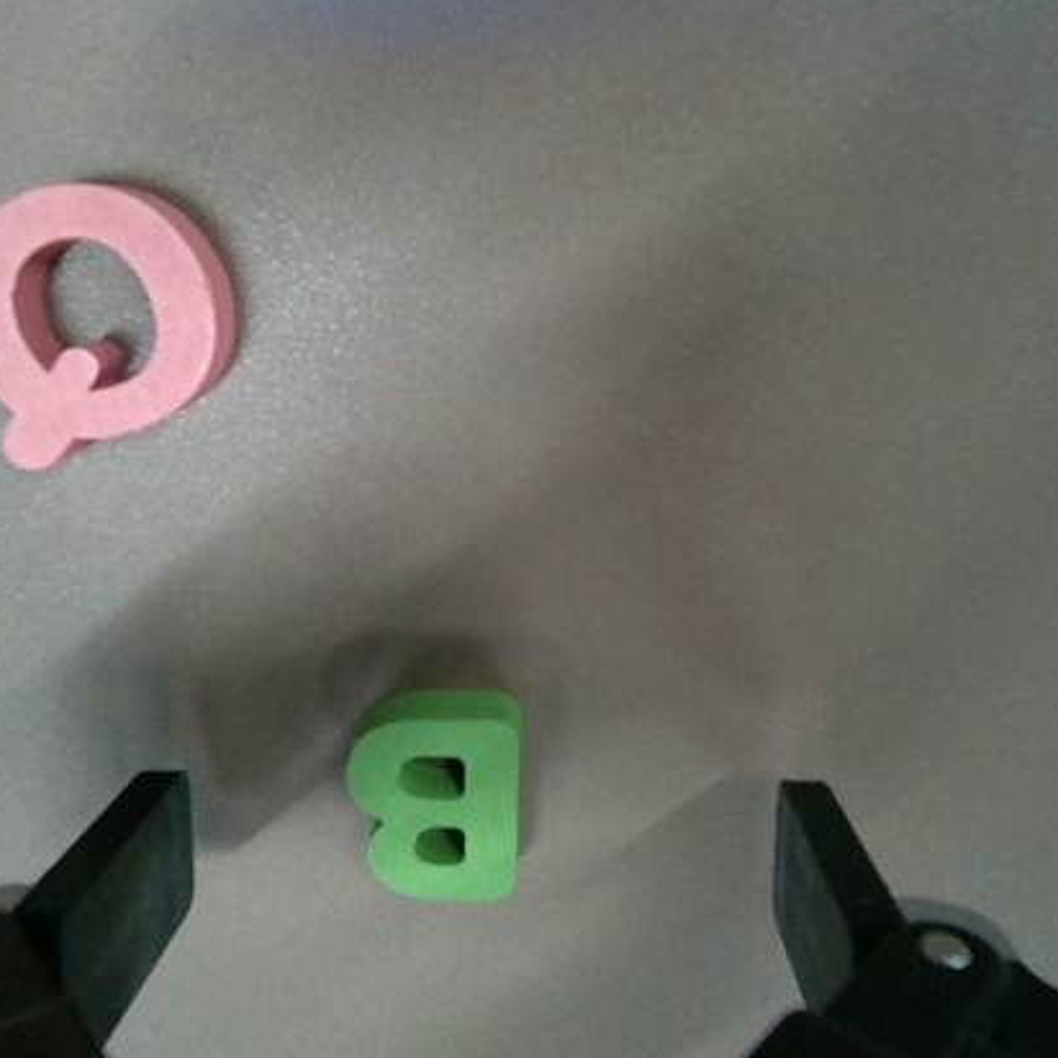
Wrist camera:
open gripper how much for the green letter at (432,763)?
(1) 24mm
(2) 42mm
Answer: (1)
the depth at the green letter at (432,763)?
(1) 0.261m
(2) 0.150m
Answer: (2)
